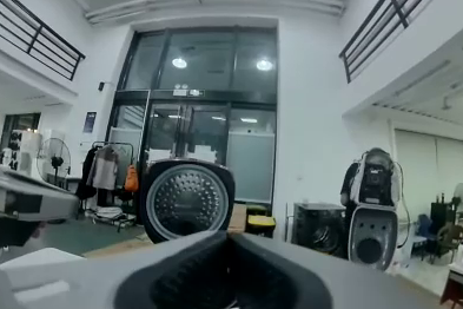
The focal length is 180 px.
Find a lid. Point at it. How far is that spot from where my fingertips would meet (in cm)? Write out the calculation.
Where the fingertips would meet: at (219, 230), depth ≈ 10.7 cm
Lid: at (187, 201), depth ≈ 47.9 cm
Forward = object depth − fingertip depth = 47.9 − 10.7 = 37.2 cm
Right of the fingertips ≈ -11.3 cm
Down from the fingertips ≈ 10.0 cm
Straight-line distance = √(forward² + right² + down²) = √(37.2² + (-11.3)² + 10.0²) = 40.1 cm
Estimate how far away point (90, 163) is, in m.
2.682
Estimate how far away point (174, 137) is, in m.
3.273
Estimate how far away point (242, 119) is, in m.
3.272
